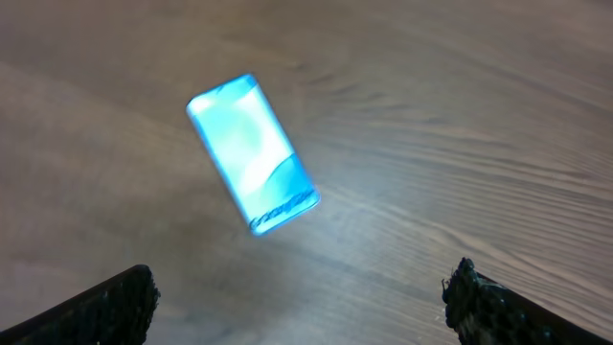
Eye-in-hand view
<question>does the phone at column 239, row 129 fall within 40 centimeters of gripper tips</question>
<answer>Yes.</answer>
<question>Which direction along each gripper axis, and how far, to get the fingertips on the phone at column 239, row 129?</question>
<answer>6.9 centimeters to the left, then 2.9 centimeters down, then 23.5 centimeters forward.</answer>
